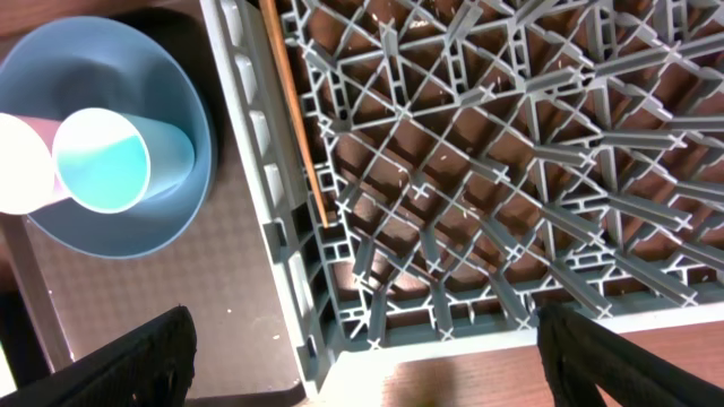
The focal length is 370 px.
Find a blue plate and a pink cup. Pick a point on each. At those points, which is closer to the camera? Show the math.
Blue plate: at (84, 62), depth ≈ 33.2 cm
Pink cup: at (31, 187), depth ≈ 28.2 cm
Compare the depths: 28.2 < 33.2
Answer: pink cup
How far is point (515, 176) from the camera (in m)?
0.315
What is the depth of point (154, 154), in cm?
27.2
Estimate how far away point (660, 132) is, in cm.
23.2
